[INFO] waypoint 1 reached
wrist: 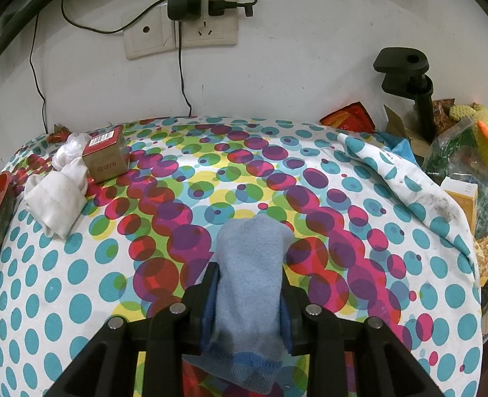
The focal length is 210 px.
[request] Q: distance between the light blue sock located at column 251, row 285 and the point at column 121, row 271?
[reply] I'd say 10.6 centimetres.
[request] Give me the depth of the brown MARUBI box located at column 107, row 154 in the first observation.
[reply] It's roughly 18.3 centimetres from the lens.
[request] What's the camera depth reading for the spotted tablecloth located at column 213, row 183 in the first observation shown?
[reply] Roughly 19.7 centimetres.
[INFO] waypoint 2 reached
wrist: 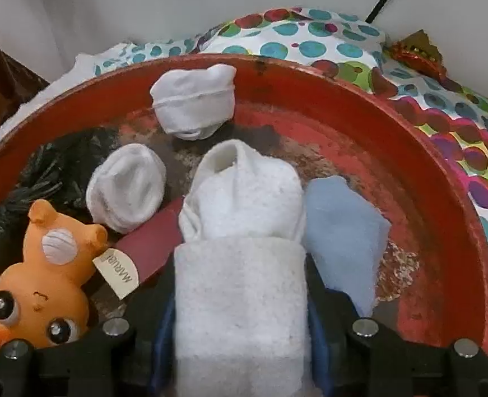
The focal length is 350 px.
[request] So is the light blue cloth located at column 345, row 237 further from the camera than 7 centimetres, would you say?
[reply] Yes.
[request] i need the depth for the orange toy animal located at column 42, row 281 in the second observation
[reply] It's about 13.9 centimetres away.
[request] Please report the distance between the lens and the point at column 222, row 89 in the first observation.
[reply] About 27.9 centimetres from the camera.
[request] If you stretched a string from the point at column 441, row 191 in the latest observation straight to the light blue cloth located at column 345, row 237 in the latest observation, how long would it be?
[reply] About 8.6 centimetres, straight-line.
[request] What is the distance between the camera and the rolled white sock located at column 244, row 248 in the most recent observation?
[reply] 9.3 centimetres from the camera.
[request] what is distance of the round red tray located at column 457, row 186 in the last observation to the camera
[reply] About 17.7 centimetres.
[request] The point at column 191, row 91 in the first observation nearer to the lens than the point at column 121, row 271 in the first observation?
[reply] No.
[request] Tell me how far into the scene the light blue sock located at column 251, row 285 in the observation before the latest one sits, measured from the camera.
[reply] 8.5 centimetres, roughly.
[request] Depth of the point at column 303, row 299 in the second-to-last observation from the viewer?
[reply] Approximately 7.8 centimetres.
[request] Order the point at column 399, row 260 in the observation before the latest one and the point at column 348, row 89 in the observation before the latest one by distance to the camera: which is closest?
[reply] It looks like the point at column 399, row 260 in the observation before the latest one is nearer.
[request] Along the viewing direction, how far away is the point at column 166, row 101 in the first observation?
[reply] Its depth is about 29.5 centimetres.
